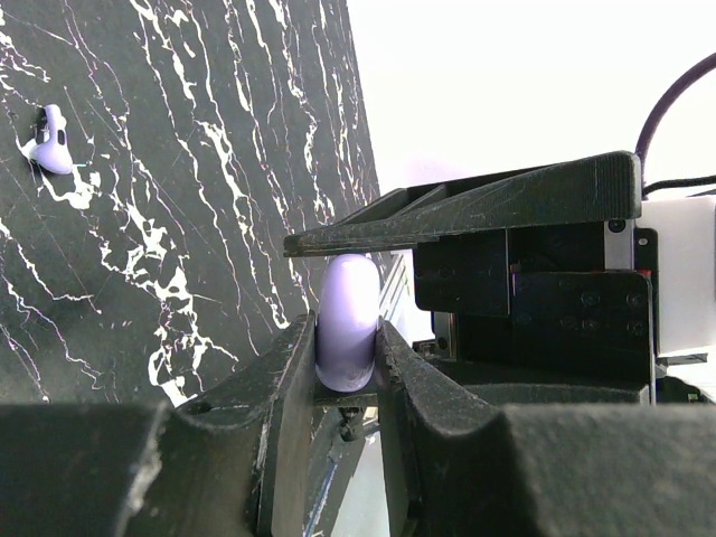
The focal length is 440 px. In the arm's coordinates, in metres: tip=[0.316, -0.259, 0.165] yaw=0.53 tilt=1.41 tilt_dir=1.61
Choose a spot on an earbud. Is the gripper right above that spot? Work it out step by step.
Earbud: pixel (50, 153)
Going straight down, the gripper lands at: (35, 331)
Offset right in the image ≈ -0.011 m (measured in the arm's xy plane; from this camera angle, the point appears right of the landing spot)
Offset up in the image ≈ 0.080 m
Image right, in the arm's axes = (cos(yaw), sin(yaw)) = (cos(0.53), sin(0.53)) = (0.863, 0.506)
Image up, in the arm's axes = (-sin(yaw), cos(yaw)) = (-0.506, 0.863)
Move = offset right · image right + offset up · image up = -0.011 · (0.863, 0.506) + 0.080 · (-0.506, 0.863) = (-0.050, 0.063) m
Goal = tip + move = (0.316, -0.259) + (-0.050, 0.063) = (0.266, -0.196) m
Length of the move = √((-0.050)² + 0.063²) = 0.080 m
Lined up (within 0.02 m)? 0.080 ≥ 0.02, so no
